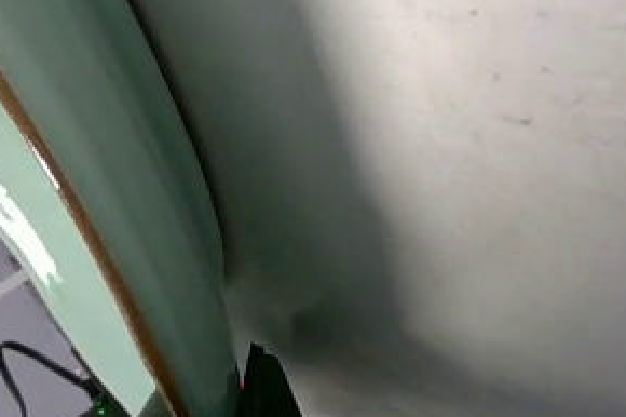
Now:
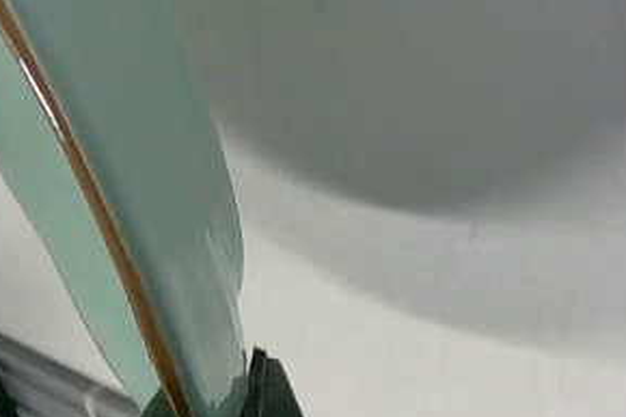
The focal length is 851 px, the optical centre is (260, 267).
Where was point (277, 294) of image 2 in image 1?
out of view
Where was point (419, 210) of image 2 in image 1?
out of view
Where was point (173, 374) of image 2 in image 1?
on the gripper
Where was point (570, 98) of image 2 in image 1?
out of view
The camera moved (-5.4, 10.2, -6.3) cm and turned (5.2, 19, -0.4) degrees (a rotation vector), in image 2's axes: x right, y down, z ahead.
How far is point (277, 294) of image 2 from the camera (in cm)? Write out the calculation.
In image 1: out of view, so can't triangulate
Depth ≈ 28.3 cm
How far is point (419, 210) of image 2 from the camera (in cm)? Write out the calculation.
In image 1: out of view, so can't triangulate
Depth ≈ 21.9 cm
